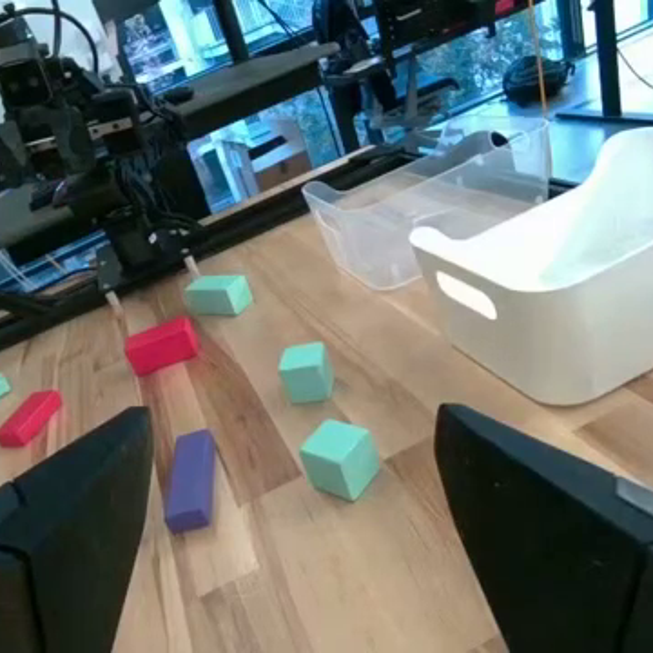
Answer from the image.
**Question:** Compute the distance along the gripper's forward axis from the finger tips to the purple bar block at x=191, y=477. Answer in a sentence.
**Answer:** It's 21.6 centimeters.

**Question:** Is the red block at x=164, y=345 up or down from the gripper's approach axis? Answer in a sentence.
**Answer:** Move the gripper down.

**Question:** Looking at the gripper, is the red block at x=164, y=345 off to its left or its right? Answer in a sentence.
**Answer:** For the red block at x=164, y=345, it's left.

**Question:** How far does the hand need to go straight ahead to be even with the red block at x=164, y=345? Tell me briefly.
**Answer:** Close to 39.7 centimeters.

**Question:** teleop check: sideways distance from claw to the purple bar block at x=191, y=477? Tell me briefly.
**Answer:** Just about 4.5 centimeters left.

